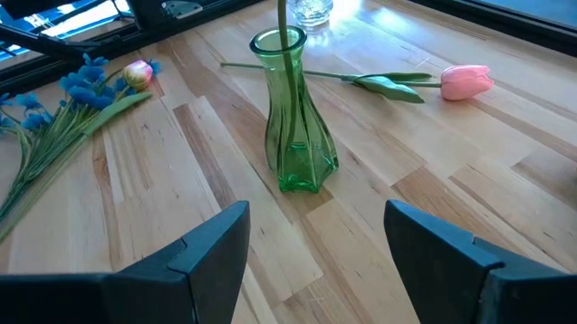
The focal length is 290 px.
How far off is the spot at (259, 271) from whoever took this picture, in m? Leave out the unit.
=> 0.220
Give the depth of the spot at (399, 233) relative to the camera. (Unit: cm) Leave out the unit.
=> 9.2
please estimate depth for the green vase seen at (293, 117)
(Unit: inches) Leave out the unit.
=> 8.6
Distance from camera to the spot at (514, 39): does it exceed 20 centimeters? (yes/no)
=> yes
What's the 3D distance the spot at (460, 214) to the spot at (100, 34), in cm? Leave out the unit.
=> 61.4
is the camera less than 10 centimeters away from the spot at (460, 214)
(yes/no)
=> no
